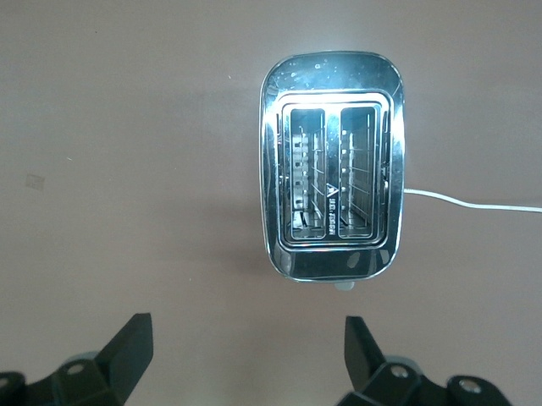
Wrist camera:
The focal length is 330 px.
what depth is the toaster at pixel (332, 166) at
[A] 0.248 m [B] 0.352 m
B
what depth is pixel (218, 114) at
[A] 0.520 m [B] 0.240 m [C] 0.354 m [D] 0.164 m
A
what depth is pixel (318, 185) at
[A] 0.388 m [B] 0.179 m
A
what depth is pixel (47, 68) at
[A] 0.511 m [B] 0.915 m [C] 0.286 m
A
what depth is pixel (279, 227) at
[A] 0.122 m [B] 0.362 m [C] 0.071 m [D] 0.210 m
B
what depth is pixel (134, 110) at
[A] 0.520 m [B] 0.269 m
A
